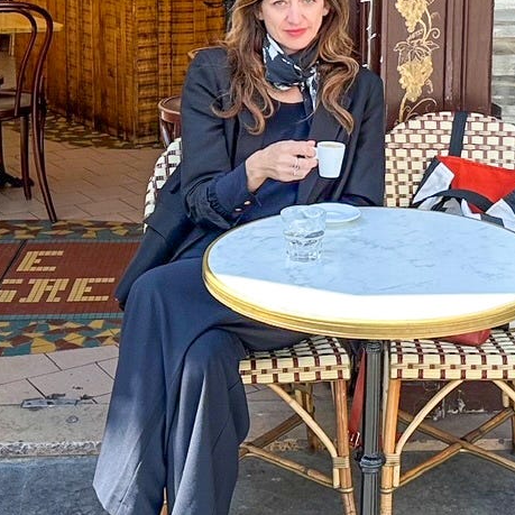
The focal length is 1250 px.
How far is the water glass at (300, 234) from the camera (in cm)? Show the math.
Endpoints: (302, 206), (302, 263)
Real size ≈ 10.4 cm
Size in pixels = 263 − 206 = 57 px
Depth = focal length × real size / size in pixels = 1250 × 10.4 / 57 = 228.1 cm
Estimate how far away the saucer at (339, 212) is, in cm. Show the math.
Endpoints: (321, 214), (361, 212)
Real size ≈ 8.1 cm
Size in pixels = √((361 − 321)² + (214 − 212)²) = 40 px
Depth = focal length × real size / size in pixels = 1250 × 8.1 / 40 = 253.1 cm
